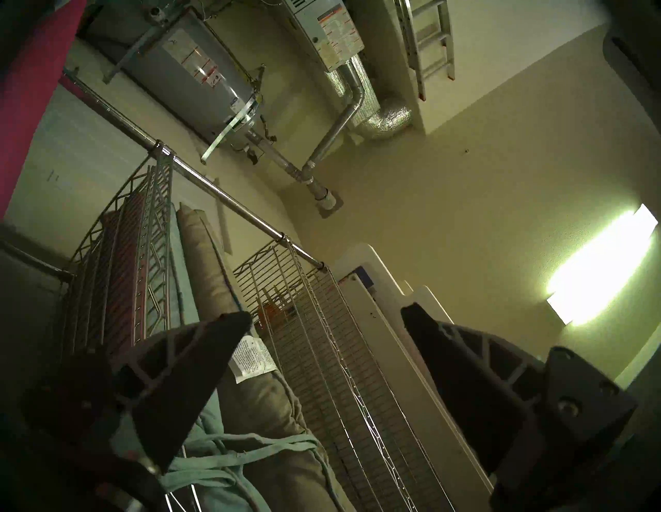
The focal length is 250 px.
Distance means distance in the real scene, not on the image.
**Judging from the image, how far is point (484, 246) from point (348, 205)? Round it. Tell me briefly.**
That's roughly 1.4 m.

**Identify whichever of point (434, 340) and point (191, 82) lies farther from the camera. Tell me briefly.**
It would be point (191, 82).

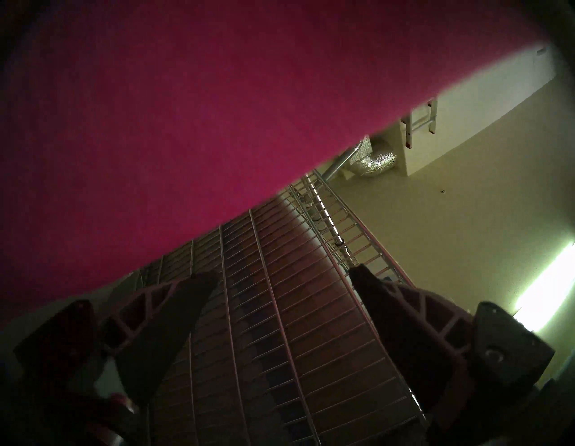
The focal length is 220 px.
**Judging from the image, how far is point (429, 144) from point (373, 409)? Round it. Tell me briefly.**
That's roughly 3.0 m.

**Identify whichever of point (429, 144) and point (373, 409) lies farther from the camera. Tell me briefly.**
It would be point (429, 144).

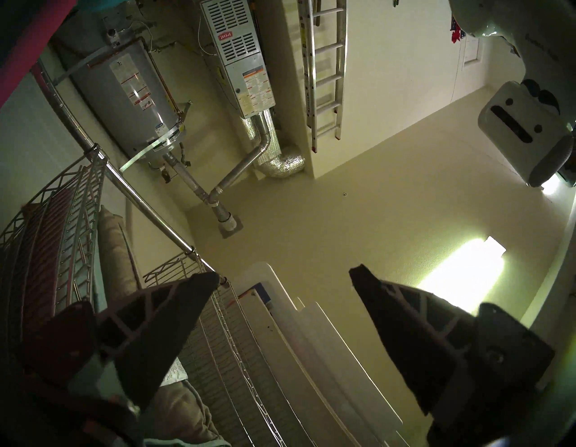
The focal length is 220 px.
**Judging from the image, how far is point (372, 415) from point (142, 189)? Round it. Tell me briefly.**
That's roughly 2.3 m.

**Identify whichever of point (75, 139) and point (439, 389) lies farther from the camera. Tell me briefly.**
It would be point (75, 139).

